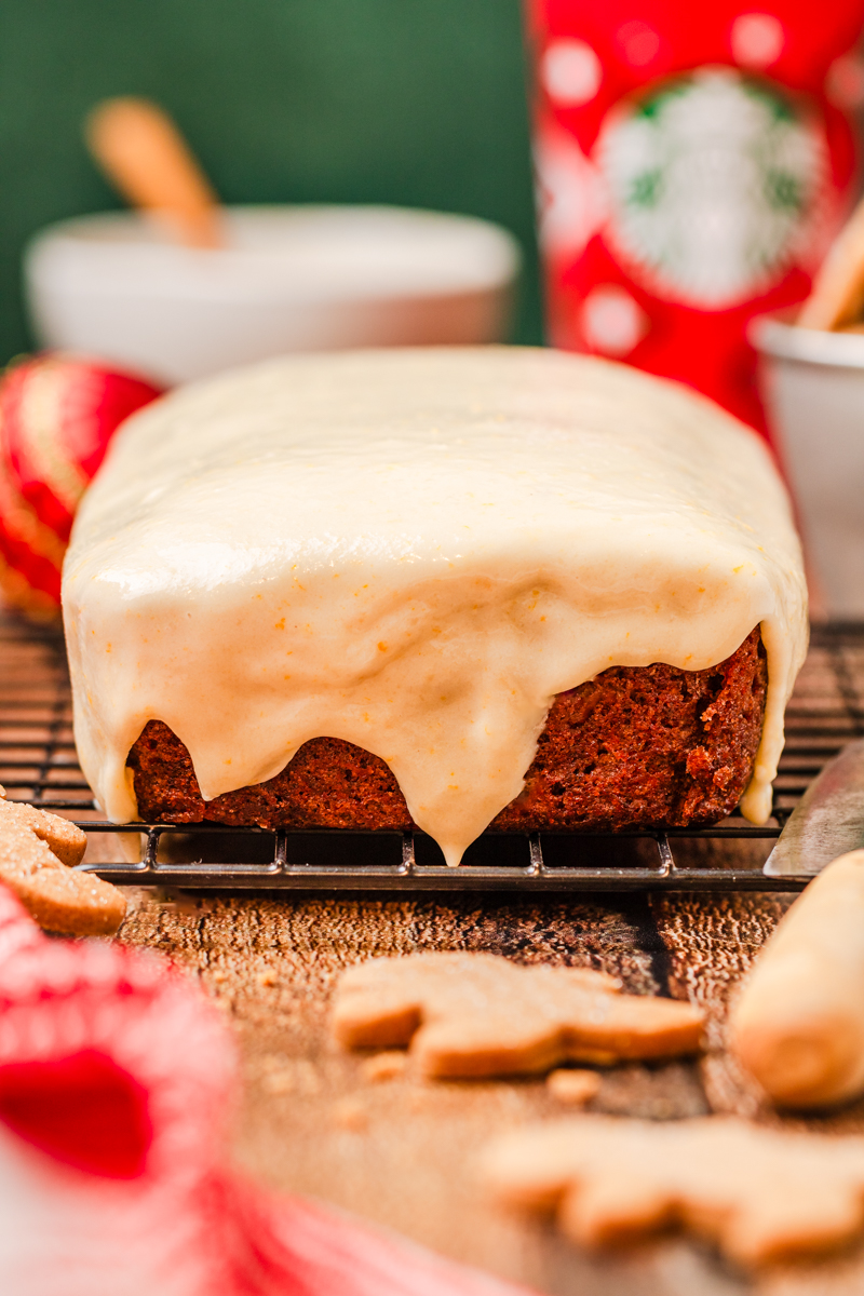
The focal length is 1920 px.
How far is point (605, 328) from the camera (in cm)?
51.7
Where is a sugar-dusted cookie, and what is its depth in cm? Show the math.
Location: (504, 1016)
Edges: (336, 1003), (701, 1029)
Size in pixels = sqrt((701 - 336)^2 + (1029 - 1003)^2) = 366 px
Real size ≈ 5.4 cm
Depth = focal length * real size / size in pixels = 1920 * 5.4 / 366 = 28.3 cm
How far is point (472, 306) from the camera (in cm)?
50.1
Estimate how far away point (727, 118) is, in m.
0.488
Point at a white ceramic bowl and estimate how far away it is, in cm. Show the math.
Location: (270, 284)
Edges: (28, 296), (514, 277)
Size in pixels = sqrt((514 - 28)^2 + (296 - 277)^2) = 486 px
Real size ≈ 12.7 cm
Depth = focal length * real size / size in pixels = 1920 * 12.7 / 486 = 50.2 cm
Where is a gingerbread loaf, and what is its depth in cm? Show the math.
Location: (436, 602)
Edges: (64, 602), (805, 596)
Size in pixels = sqrt((805 - 64)^2 + (602 - 596)^2) = 741 px
Real size ≈ 12.3 cm
Depth = focal length * real size / size in pixels = 1920 * 12.3 / 741 = 31.9 cm
